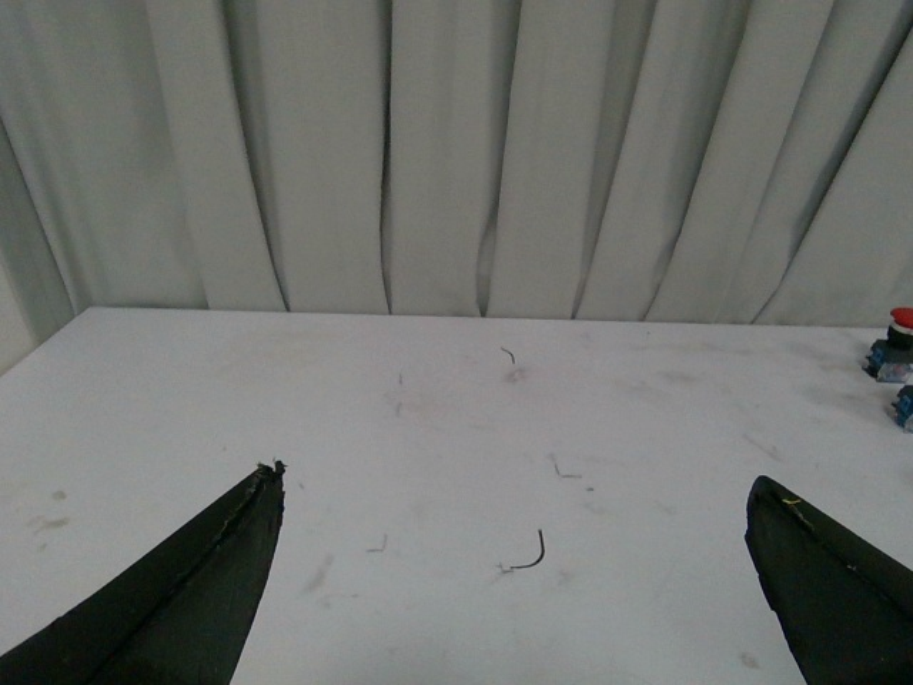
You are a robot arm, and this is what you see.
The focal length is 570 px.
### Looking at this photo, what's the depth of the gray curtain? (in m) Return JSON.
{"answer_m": 0.581}

